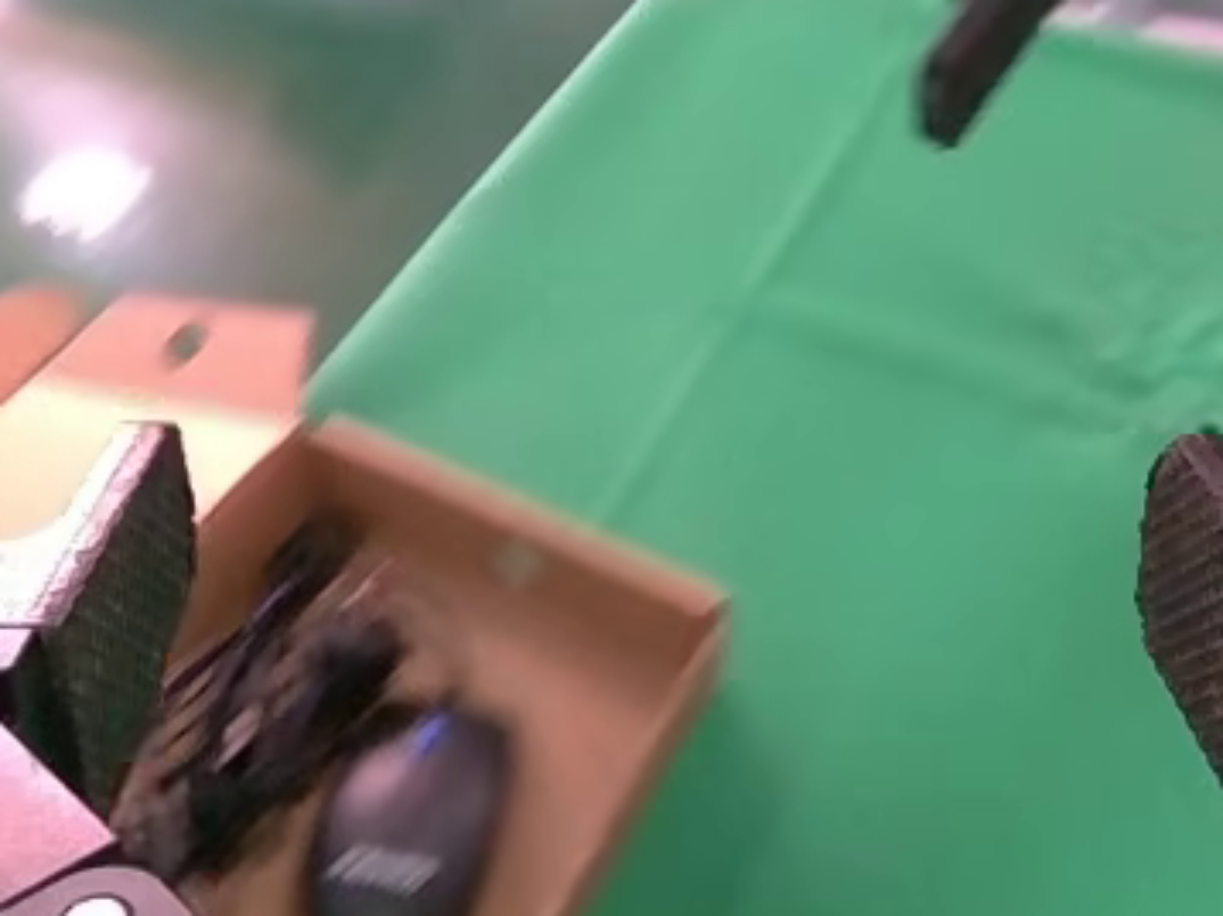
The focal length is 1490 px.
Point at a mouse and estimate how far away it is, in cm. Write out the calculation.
Position in the image: (404, 832)
Endpoints: (322, 817), (484, 871)
Apparent size = √((484 - 322)² + (871 - 817)²) = 171 px
True size ≈ 5.6 cm
Depth = focal length · true size / apparent size = 1490 · 5.6 / 171 = 48.8 cm
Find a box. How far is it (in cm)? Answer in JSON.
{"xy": [630, 620], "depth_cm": 54.7}
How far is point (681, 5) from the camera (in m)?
0.872
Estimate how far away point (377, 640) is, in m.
0.554
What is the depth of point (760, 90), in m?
0.813
